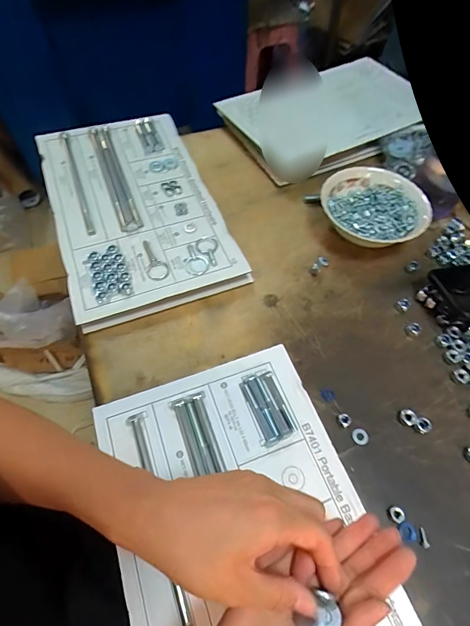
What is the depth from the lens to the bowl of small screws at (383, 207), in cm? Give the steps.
Opposite edges: (322, 207), (431, 207)
Real span across the view ≈ 16.0 cm
Span in pixels = 431 − 322 = 109 px
Focal length ≈ 360 px
Distance from the camera = focal length × real span / span in pixels = 360 × 16.0 / 109 = 52.8 cm
